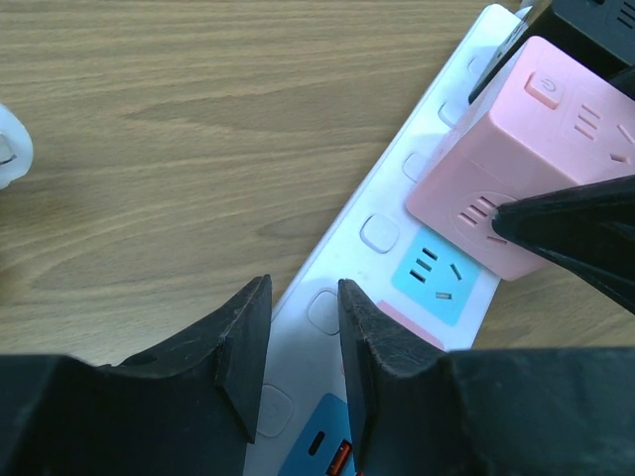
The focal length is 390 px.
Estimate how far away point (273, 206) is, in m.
0.193
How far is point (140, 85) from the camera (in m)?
0.197
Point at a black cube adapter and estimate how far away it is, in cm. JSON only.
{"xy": [593, 30], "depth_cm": 15.5}
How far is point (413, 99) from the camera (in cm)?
23.9
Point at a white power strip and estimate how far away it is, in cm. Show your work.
Location: (424, 283)
Edges: (339, 216), (482, 317)
Size in pixels = sqrt((482 - 339)^2 + (317 - 216)^2) = 175 px
Physical size ≈ 7.6 cm
Distance from the camera = focal length * physical size / size in pixels = 390 * 7.6 / 175 = 16.9 cm
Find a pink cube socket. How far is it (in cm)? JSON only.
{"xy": [548, 128], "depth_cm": 12.3}
